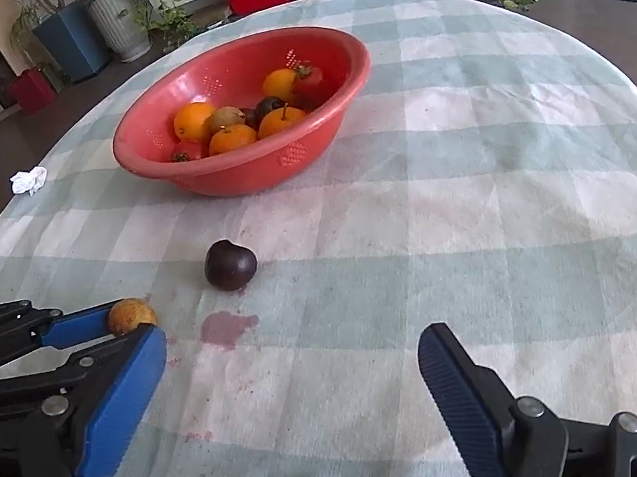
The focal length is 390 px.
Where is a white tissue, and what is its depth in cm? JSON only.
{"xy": [23, 182], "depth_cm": 37.8}
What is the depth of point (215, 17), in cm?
202.6
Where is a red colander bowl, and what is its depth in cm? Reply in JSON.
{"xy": [226, 77], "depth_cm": 33.9}
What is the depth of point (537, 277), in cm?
16.7
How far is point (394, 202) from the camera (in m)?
0.226
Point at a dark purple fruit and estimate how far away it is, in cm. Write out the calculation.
Pixel: (230, 267)
Edges: (206, 257), (252, 276)
Span in pixels = √((252 - 206)² + (276 - 257)²) = 50 px
True span ≈ 2.9 cm
Depth = focal length × true span / span in pixels = 390 × 2.9 / 50 = 22.6 cm
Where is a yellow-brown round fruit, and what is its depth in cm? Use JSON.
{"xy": [128, 312], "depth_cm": 19.4}
